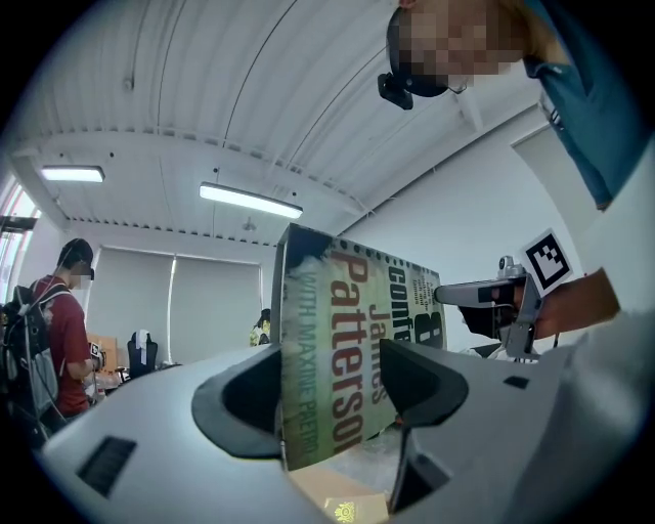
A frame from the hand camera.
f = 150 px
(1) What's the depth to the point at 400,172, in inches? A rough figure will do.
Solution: About 67 inches from the camera.
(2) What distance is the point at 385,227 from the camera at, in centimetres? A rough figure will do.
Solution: Approximately 208 centimetres.
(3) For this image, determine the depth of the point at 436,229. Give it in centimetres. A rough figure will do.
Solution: Its depth is about 152 centimetres.
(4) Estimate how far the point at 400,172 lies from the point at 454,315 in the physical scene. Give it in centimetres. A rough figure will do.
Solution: Close to 179 centimetres.
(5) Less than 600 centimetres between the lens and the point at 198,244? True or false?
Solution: True.
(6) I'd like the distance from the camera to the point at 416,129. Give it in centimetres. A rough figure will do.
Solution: I'd estimate 116 centimetres.
